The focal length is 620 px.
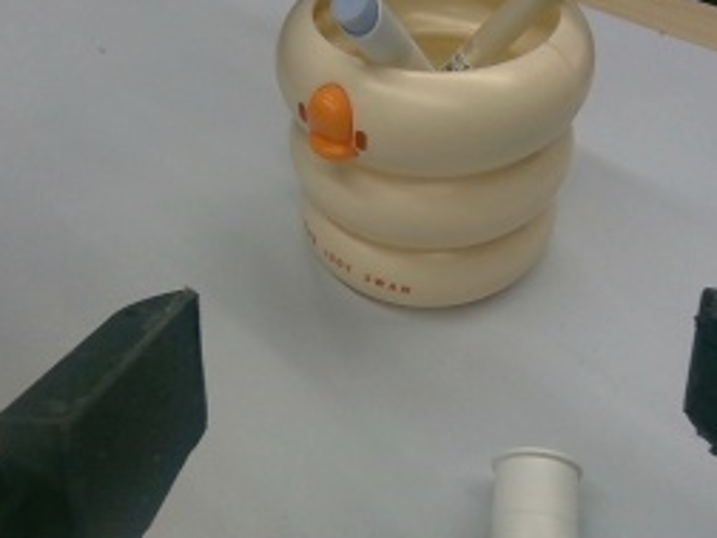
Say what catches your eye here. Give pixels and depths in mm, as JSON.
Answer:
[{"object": "white tube", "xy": [533, 528], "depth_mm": 157}, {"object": "cup", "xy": [433, 157], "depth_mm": 175}]

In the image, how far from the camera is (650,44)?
1.164 feet

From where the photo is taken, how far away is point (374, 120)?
0.558ft

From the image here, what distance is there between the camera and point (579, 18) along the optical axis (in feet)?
0.61

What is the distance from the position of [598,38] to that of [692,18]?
0.10m

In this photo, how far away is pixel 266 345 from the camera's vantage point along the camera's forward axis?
0.757 feet

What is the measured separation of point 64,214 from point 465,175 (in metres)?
0.19

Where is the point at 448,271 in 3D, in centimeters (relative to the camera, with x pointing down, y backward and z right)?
(0.1, -21.2, 3.1)

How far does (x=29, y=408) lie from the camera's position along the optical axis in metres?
0.07

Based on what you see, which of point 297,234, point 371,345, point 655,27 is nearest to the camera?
point 371,345

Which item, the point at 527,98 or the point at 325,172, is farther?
the point at 325,172

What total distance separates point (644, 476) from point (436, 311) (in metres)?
0.09

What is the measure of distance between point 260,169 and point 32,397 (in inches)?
9.38

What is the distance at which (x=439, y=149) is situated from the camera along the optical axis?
173mm

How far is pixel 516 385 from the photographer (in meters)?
0.21

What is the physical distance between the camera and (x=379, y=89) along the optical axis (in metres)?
0.17

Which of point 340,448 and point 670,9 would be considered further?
point 670,9

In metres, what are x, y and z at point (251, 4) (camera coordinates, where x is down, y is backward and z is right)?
(-0.172, -0.409, -0.069)
